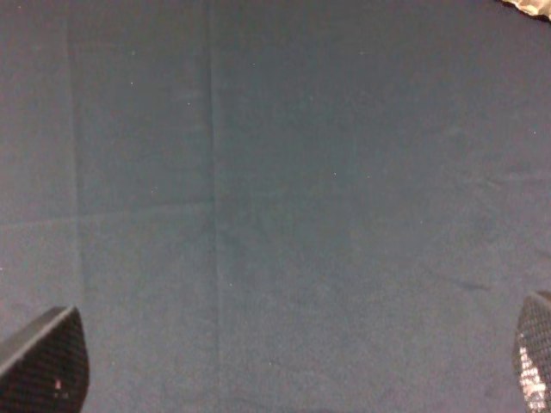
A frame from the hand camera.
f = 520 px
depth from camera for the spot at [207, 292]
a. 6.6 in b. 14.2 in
b
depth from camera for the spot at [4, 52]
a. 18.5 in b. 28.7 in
a
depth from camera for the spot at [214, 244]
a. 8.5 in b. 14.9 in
b
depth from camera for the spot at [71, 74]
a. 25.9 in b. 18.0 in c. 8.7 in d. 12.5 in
b
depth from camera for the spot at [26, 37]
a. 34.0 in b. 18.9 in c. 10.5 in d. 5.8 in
b
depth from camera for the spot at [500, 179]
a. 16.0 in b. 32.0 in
a
